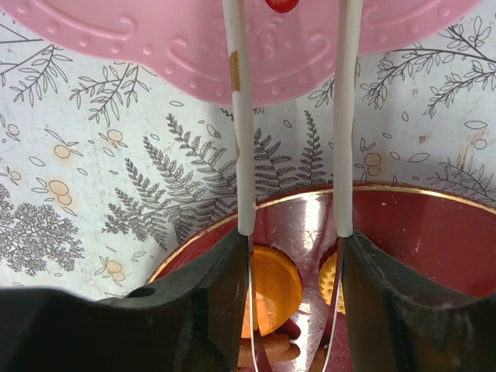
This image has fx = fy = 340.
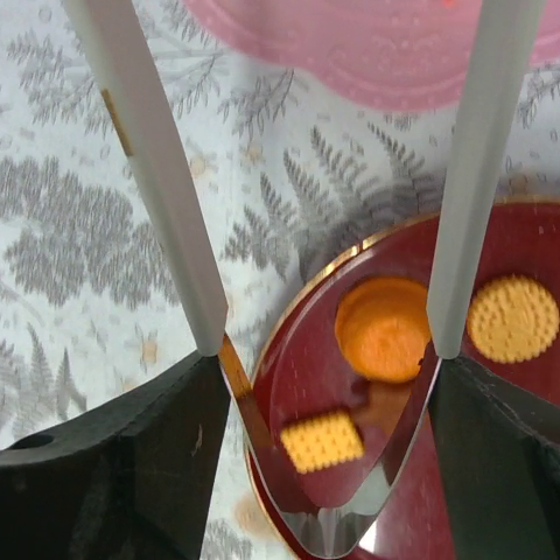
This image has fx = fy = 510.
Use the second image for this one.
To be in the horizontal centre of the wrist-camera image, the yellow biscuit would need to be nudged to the left.
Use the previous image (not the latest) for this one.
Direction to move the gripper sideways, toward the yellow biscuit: right.
